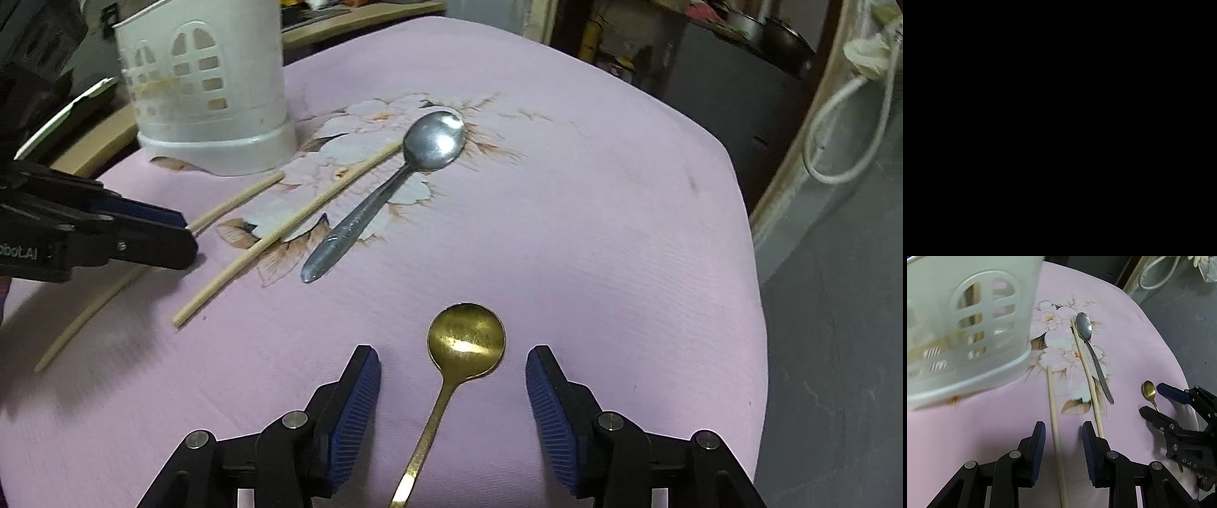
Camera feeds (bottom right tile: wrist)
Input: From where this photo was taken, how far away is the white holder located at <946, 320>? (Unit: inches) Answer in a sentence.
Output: The white holder located at <946, 320> sits 2.5 in from the camera.
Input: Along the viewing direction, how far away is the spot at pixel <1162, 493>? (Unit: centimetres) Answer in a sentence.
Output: From the lens, the spot at pixel <1162, 493> is about 4.4 cm away.
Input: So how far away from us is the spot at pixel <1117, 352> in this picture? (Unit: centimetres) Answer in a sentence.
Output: Seen from the camera, the spot at pixel <1117, 352> lies at a depth of 22.1 cm.
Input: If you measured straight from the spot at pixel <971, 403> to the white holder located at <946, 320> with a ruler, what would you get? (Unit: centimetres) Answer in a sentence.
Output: The distance from the spot at pixel <971, 403> to the white holder located at <946, 320> is 8.6 cm.
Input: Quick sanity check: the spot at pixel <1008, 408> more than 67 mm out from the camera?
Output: Yep.
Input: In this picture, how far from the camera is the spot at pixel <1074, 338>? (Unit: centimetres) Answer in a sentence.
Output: The camera sees the spot at pixel <1074, 338> at a depth of 20.4 cm.
